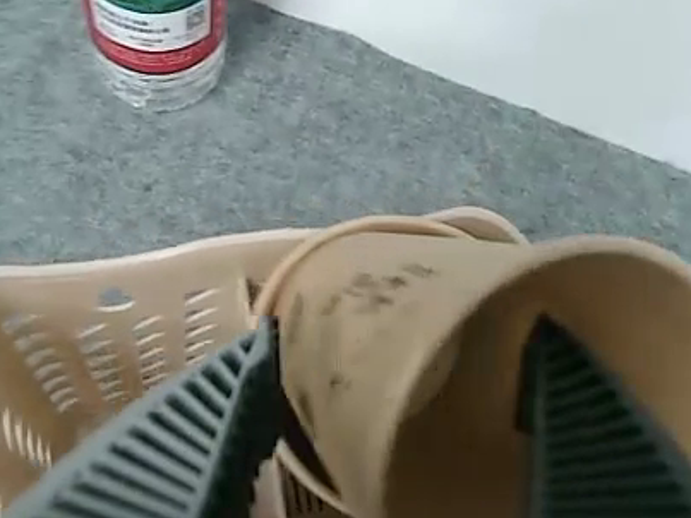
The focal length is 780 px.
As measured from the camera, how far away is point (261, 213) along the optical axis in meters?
0.35

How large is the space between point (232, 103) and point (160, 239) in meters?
0.08

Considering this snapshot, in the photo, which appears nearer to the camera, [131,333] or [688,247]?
[131,333]

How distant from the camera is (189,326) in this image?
23.9 centimetres

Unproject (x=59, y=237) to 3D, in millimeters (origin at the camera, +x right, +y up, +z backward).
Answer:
(-123, 9, -333)

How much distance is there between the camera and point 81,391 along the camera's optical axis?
0.849ft

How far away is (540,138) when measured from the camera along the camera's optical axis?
0.39 m

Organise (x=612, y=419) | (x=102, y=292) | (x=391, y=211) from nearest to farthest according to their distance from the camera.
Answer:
(x=612, y=419) → (x=102, y=292) → (x=391, y=211)

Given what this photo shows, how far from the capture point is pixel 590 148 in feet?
1.29

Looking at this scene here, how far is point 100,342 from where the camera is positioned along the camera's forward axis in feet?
0.77

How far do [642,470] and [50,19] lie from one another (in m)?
0.36

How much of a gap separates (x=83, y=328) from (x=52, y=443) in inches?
2.07

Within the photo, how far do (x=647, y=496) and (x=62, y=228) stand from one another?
0.964 ft

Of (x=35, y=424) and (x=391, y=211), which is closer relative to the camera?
(x=35, y=424)

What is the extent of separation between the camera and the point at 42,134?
348 millimetres

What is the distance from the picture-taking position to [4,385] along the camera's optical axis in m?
0.22

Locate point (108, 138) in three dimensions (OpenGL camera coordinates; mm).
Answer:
(-109, 55, -353)
